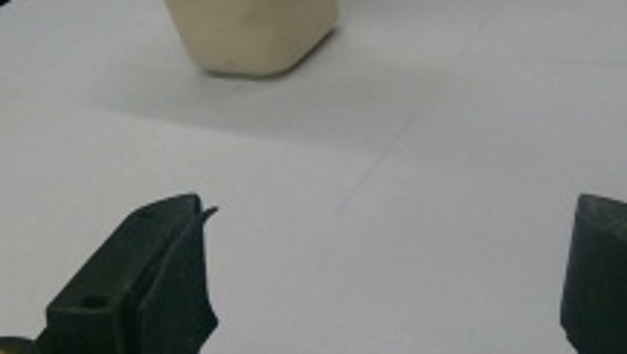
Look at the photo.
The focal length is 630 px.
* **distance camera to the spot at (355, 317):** 0.219 meters.
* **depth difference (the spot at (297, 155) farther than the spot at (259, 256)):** 0.052 meters.
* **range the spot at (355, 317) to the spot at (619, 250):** 0.142 meters.
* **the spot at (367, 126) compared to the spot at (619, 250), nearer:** The spot at (619, 250).
